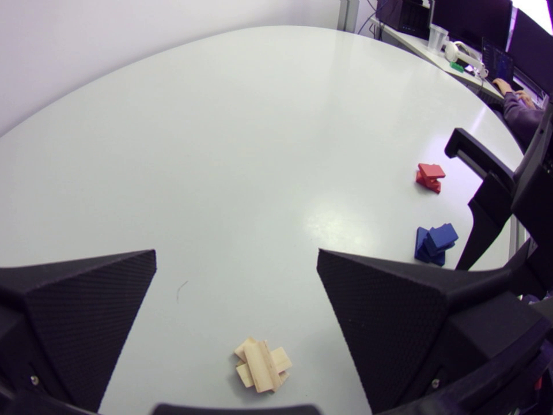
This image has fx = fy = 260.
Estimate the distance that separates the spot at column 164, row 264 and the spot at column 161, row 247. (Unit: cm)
Estimated: 1.9 centimetres.

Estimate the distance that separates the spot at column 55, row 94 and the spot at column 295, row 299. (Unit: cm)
Estimated: 66.0 centimetres.

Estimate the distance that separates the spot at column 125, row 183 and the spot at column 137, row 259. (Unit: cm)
Estimated: 24.8 centimetres.

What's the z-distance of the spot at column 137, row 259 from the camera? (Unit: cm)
8.3 centimetres.

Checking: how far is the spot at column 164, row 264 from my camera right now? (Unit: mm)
230 millimetres.

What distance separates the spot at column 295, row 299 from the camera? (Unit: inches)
Around 8.9 inches.

